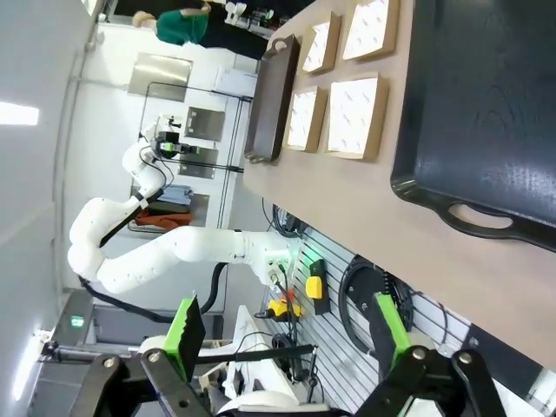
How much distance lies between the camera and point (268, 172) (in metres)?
0.905

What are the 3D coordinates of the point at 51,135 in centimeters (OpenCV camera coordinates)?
(-265.5, -91.8, 287.2)

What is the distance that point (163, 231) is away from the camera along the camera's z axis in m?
3.967

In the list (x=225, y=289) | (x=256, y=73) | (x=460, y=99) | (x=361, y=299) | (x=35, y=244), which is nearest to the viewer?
(x=460, y=99)

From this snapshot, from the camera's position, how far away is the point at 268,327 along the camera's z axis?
108.4 cm

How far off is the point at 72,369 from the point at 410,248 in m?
3.491

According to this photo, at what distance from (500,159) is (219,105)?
4094mm

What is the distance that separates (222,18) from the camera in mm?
2491

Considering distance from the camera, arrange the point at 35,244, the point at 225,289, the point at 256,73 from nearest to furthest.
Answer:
1. the point at 35,244
2. the point at 256,73
3. the point at 225,289

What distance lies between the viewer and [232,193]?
169.59 inches

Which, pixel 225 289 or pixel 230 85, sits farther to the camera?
pixel 225 289

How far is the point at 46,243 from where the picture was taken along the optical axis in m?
3.068

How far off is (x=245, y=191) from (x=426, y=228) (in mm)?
3640

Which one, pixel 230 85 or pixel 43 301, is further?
pixel 230 85

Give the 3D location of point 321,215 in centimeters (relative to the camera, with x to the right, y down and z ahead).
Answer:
(7.7, 0.0, 61.3)

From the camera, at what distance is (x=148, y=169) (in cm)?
100.9

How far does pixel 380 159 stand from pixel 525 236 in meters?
0.270

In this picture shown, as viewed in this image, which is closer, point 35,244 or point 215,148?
point 35,244

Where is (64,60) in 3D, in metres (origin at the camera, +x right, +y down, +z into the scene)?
(-2.505, -1.788, 2.703)

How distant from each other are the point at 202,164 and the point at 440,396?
421.3 cm

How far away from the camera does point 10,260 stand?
212.5 cm

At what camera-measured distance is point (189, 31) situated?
7.761ft

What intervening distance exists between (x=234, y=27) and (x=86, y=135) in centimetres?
240.1
